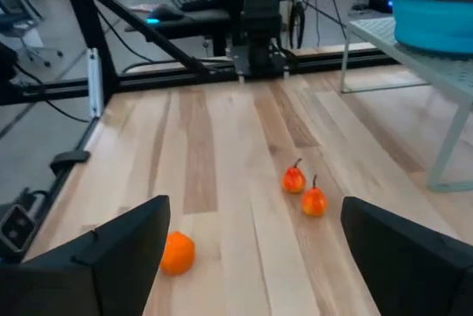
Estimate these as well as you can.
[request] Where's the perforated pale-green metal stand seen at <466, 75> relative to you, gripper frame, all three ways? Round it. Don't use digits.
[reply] ten inches right / one inch up / nine inches forward
